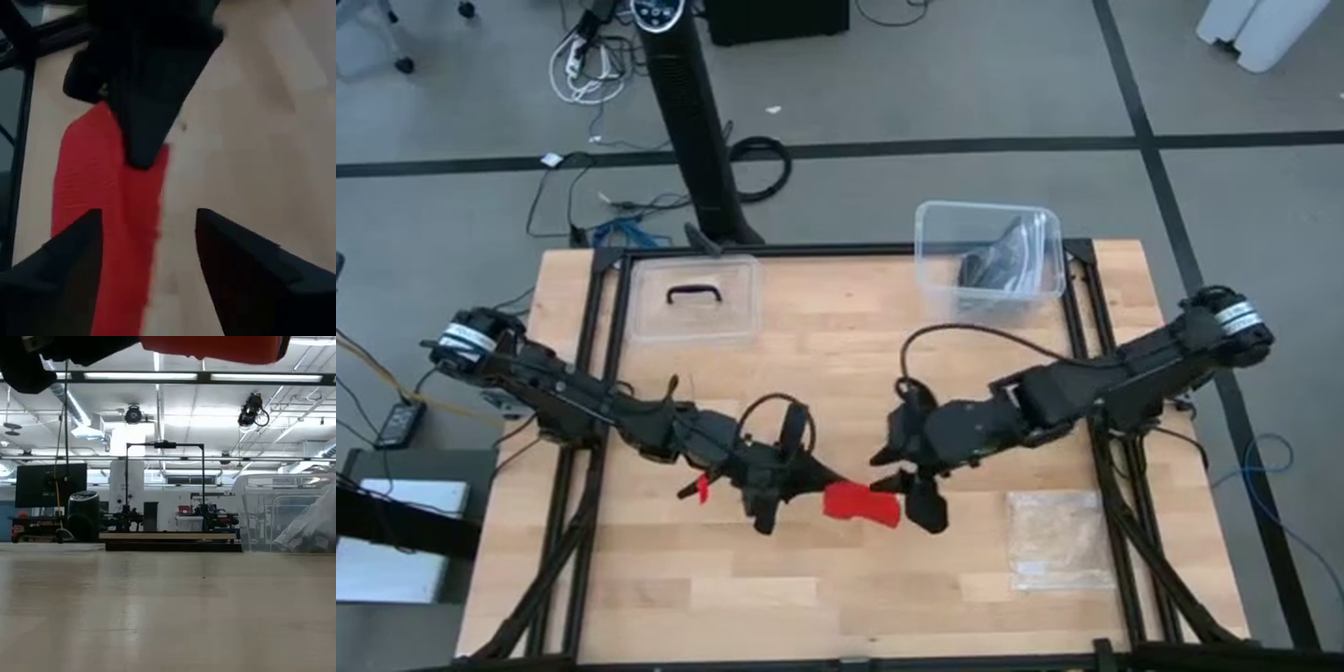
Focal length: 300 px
1. Camera distance of the bandage @ (100, 200)? [inches] Return JSON.
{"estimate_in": 5.4}
2. Camera distance of the spot at pixel (73, 47)? [inches] Return JSON.
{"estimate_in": 21.3}
3. Camera distance of the spot at pixel (154, 310)? [inches] Return JSON.
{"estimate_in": 12.2}
4. Camera distance of the spot at pixel (124, 109)? [inches] Return JSON.
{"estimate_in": 5.9}
5. Camera distance of the spot at pixel (249, 45)? [inches] Return JSON.
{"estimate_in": 18.0}
6. Camera distance of the spot at pixel (140, 215)? [inches] Return JSON.
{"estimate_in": 5.5}
7. Tell me how far into the scene the spot at pixel (62, 249) sits, measured from the camera. [inches] Return JSON.
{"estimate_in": 2.7}
